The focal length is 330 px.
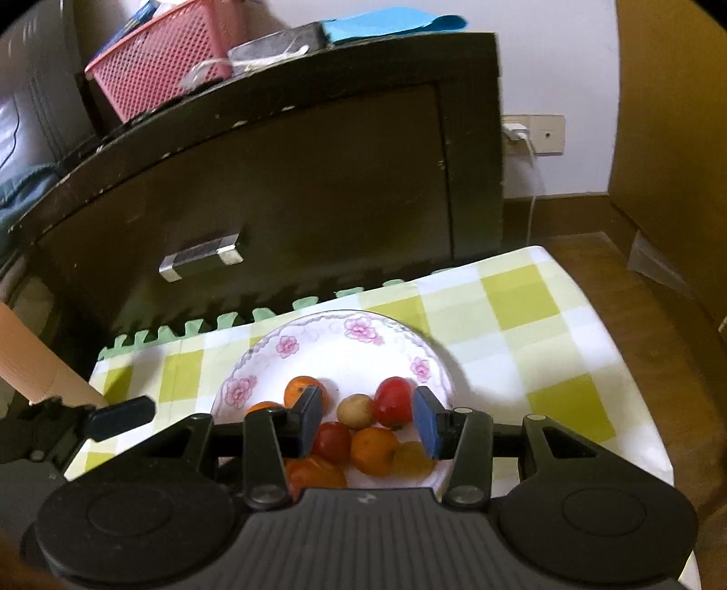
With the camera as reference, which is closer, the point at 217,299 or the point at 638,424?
the point at 638,424

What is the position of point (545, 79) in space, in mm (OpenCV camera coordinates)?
(354, -464, 473)

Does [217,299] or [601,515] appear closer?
[601,515]

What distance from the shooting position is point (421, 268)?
0.314 metres

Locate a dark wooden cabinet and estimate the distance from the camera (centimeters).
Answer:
[282,191], 25.0 centimeters

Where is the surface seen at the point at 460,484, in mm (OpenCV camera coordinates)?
(19, 34, 61)

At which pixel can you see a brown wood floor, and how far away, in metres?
(586,245), 0.692 metres

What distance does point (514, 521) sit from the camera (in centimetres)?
4.7

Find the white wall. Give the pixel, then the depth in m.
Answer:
[559, 59], 0.436 m

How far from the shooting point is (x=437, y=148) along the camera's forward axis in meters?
0.227

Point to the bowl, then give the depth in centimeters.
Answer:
[363, 344], 26.5 centimeters

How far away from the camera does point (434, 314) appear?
11.11 inches

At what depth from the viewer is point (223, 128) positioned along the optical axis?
203mm

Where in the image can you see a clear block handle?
(202, 256)

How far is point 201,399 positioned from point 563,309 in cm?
33.3

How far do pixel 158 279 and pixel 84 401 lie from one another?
157 mm

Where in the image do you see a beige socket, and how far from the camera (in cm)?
(538, 134), 56.0 cm

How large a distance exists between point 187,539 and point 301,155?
9.61 inches

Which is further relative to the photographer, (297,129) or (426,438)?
(297,129)

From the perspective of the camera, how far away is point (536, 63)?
1.483ft

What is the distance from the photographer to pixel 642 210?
519 millimetres

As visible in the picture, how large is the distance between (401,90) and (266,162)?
4.42 inches

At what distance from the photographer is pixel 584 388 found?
20.8 centimetres
